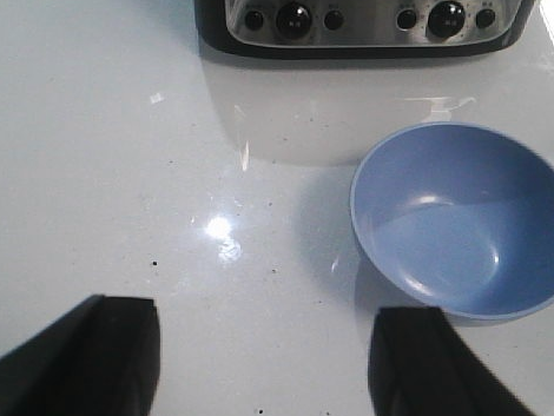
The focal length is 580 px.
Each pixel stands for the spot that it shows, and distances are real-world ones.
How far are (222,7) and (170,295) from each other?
0.706 ft

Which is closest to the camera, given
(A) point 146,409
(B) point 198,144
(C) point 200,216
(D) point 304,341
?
(A) point 146,409

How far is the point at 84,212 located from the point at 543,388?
0.309 meters

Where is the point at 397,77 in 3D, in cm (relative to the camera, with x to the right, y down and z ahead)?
(9.8, -10.6, 47.2)

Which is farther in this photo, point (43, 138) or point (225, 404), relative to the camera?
point (43, 138)

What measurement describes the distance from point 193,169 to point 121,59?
130 millimetres

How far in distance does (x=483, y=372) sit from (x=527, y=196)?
30.7cm

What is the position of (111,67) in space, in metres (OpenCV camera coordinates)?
(-0.135, -0.114, 0.472)

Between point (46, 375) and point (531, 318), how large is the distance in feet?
1.114

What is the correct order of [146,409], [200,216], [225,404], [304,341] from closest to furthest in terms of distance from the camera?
[146,409] → [225,404] → [304,341] → [200,216]

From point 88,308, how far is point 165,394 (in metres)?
0.242

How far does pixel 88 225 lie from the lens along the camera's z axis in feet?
1.280

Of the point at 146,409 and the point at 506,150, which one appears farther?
the point at 506,150

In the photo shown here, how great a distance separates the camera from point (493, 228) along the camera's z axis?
15.11 inches

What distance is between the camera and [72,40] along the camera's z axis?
0.488m

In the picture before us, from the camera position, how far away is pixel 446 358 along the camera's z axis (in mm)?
95

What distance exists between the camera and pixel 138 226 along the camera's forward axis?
0.390 m

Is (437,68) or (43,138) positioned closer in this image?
(43,138)

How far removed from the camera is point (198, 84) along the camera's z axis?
0.464 meters

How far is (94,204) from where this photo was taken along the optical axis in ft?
1.309

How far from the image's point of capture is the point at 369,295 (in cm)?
36.7

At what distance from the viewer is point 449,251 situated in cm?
38.0

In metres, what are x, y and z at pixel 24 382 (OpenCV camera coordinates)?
(-0.035, 0.024, 0.081)
